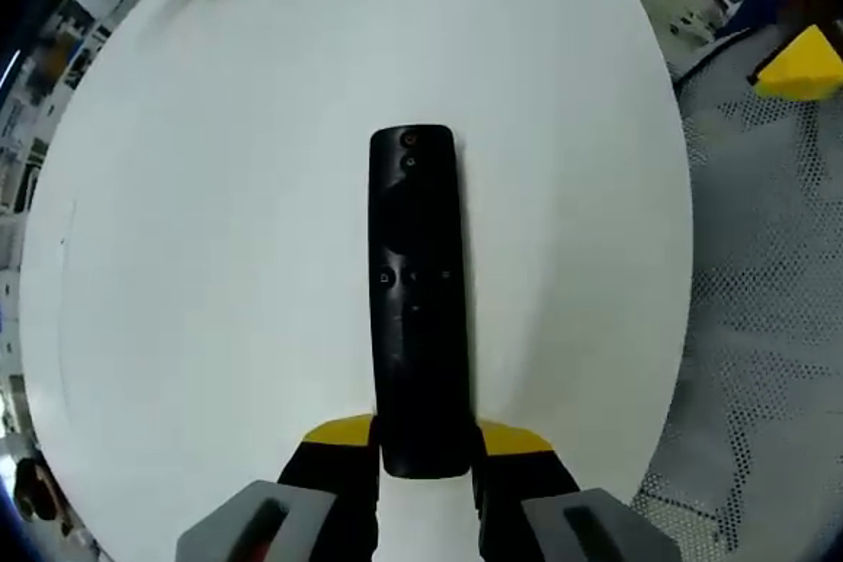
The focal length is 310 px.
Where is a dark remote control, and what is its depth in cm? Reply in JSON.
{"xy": [426, 429], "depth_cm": 10.4}
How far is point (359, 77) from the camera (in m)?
0.155
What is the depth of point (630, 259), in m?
0.134
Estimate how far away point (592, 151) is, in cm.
14.2
